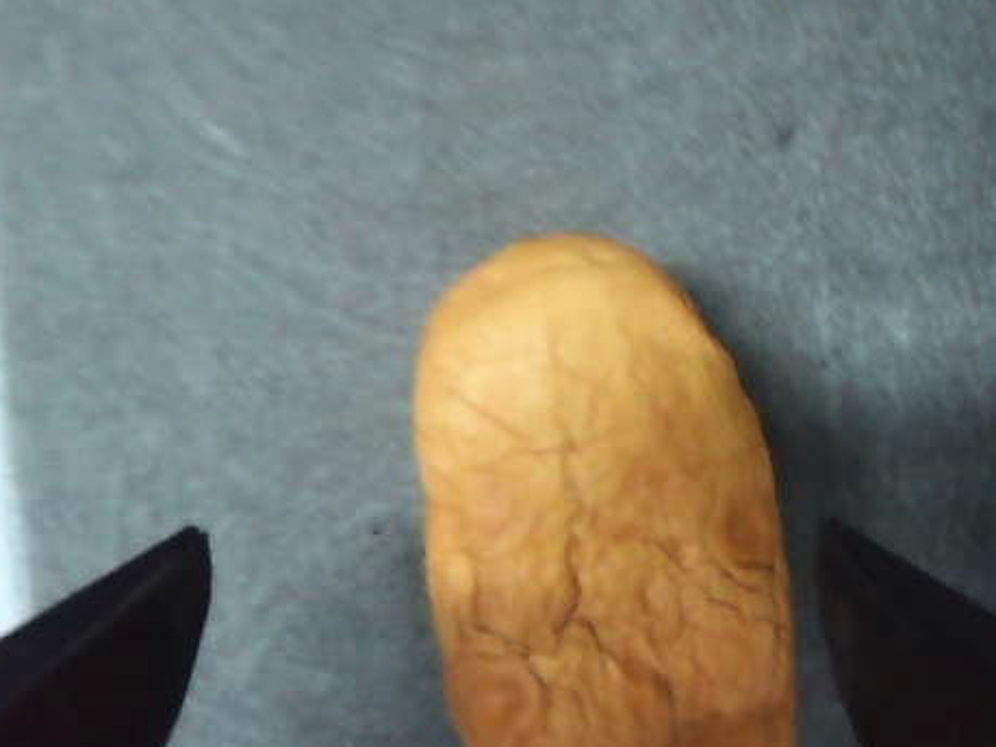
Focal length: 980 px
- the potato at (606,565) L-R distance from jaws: right by 0.012 m
